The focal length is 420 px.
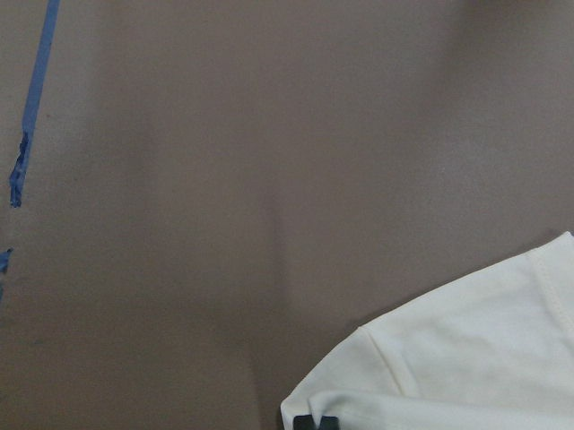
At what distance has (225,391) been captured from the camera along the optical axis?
22.7 centimetres

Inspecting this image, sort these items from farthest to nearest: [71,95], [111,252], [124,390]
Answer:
[71,95], [111,252], [124,390]

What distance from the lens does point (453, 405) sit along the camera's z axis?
0.212m

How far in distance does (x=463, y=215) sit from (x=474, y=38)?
133 mm

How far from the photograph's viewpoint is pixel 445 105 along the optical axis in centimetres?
27.5

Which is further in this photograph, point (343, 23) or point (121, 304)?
point (343, 23)

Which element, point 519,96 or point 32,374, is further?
point 519,96

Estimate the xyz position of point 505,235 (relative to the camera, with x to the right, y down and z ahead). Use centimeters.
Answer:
(12.8, 1.0, 24.6)

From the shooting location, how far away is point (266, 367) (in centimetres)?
23.0

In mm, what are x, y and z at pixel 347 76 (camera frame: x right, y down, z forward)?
(41, -97, 286)

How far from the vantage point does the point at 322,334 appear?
234 millimetres

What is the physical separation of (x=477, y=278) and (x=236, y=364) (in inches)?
5.69

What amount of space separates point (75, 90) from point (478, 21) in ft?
0.948

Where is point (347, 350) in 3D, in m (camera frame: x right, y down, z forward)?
(0.033, 0.073, 0.228)

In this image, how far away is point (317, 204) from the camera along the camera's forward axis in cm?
25.8

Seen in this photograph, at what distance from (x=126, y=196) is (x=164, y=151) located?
38mm

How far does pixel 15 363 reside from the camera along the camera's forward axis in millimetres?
238

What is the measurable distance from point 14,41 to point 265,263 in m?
0.256

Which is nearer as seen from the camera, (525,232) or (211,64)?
(525,232)

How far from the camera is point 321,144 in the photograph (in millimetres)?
270

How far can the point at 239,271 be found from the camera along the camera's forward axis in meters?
0.247

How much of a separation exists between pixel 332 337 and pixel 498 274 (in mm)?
101

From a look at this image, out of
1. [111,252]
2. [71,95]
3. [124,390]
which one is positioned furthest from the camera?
[71,95]
